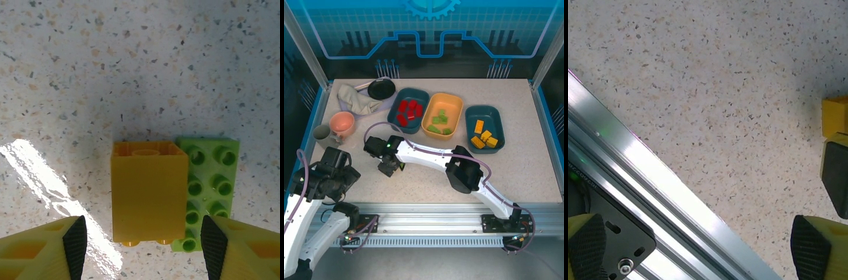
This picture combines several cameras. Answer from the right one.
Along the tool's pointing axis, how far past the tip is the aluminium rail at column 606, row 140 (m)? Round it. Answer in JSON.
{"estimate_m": 0.14}
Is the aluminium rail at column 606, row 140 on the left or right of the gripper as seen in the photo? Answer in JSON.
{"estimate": "left"}
